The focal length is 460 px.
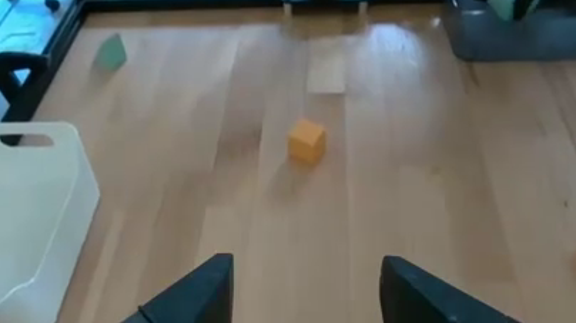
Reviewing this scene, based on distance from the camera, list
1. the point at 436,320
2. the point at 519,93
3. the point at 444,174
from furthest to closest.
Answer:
the point at 519,93, the point at 444,174, the point at 436,320

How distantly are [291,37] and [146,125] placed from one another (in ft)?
0.790

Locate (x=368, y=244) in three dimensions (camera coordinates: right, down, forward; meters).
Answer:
(0.075, 0.077, 0.430)

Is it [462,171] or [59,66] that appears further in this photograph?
[59,66]

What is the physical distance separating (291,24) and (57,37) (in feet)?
1.111

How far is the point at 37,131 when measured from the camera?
0.451 m

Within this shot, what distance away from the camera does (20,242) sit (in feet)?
1.462

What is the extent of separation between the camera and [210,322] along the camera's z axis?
7.8 centimetres

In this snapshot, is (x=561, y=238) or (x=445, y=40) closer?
(x=561, y=238)

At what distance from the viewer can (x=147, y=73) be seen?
0.624m

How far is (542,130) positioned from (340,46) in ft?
0.883

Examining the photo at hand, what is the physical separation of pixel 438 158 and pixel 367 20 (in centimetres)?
27.1

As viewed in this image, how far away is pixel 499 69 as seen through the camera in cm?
59.1

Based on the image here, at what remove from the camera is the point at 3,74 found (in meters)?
0.602

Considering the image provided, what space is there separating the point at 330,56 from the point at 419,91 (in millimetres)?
130

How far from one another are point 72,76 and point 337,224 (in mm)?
428

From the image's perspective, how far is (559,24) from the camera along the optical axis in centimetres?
56.2

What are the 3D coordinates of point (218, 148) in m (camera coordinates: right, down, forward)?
(-0.079, -0.014, 0.523)

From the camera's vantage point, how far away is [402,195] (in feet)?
1.530

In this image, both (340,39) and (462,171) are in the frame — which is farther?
(340,39)

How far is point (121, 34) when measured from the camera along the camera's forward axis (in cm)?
69.0

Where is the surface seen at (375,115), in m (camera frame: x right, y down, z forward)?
(0.101, -0.052, 0.545)

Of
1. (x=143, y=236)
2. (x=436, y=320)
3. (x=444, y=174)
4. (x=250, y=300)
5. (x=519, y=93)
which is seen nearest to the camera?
(x=436, y=320)
